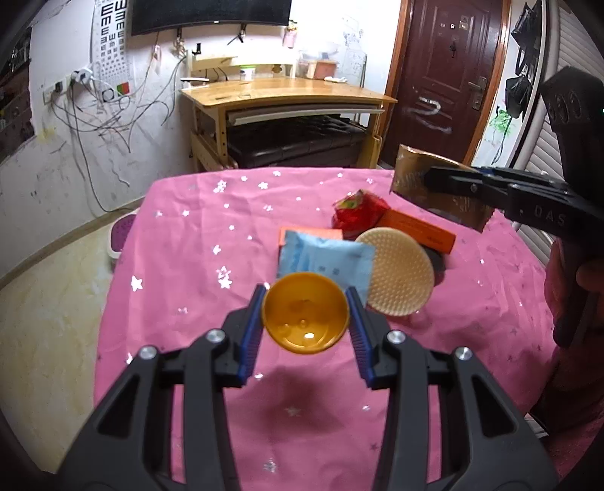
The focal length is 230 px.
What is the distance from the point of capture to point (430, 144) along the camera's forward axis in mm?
1586

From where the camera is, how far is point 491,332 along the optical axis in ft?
0.525

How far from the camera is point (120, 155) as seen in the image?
39.63 inches

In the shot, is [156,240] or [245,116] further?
[245,116]

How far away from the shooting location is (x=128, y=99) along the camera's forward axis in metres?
0.837

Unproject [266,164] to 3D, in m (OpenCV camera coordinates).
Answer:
(-0.179, -0.335, 1.014)

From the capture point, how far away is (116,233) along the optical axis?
1012mm

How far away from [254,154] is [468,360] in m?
1.029

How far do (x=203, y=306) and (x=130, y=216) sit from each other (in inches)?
54.68

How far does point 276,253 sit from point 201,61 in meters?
1.354

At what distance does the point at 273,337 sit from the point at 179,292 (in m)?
0.112

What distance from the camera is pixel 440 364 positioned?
66 mm

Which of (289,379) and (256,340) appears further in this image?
(289,379)

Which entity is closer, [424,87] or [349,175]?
[349,175]

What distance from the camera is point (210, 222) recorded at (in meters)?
0.229

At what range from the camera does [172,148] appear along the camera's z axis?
121.6 centimetres

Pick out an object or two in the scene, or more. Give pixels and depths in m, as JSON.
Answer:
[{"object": "small orange cup", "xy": [306, 315], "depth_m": 0.115}, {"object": "light blue sachet", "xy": [325, 261], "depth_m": 0.175}, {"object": "cream bristled disc", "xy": [400, 280], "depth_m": 0.171}, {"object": "pink star-print tablecloth", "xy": [196, 234], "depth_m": 0.215}, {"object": "orange box", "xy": [417, 229], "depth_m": 0.219}, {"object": "red crumpled wrapper", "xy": [361, 213], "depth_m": 0.216}]

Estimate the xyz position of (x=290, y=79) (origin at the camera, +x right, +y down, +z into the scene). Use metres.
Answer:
(-0.099, -1.041, 1.263)
